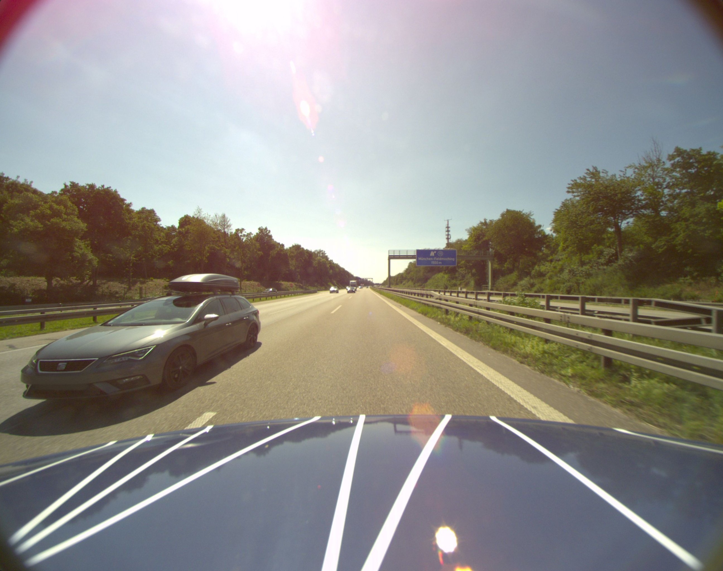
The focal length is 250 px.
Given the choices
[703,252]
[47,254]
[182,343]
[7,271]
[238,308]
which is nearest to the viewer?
[182,343]

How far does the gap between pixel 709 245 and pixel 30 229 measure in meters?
64.9

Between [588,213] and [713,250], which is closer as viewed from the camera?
[713,250]

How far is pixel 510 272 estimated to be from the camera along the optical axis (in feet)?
169

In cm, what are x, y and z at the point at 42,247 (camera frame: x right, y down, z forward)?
(-3482, -444, 2761)

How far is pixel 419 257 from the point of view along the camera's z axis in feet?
164

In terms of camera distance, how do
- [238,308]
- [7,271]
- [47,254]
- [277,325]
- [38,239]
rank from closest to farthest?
[238,308]
[277,325]
[38,239]
[47,254]
[7,271]

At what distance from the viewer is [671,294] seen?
21.6 metres

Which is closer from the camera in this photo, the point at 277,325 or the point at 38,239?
the point at 277,325

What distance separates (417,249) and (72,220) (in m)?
51.0

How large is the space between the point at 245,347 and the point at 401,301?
623 inches

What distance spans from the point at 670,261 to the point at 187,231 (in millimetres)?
77406

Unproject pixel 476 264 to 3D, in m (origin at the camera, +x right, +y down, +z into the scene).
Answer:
(26.80, -5.71, 60.03)

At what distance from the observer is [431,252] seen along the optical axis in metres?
50.1

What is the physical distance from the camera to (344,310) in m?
17.6

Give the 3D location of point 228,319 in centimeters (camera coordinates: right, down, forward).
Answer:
(-302, 70, 569)

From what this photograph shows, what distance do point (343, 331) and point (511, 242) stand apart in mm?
50465

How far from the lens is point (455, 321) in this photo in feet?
31.9

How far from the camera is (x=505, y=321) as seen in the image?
8436 mm

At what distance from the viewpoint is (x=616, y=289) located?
1077 inches

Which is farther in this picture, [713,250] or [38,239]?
[38,239]

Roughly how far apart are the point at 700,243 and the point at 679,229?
6.62 feet

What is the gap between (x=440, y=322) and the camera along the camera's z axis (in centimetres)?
1007
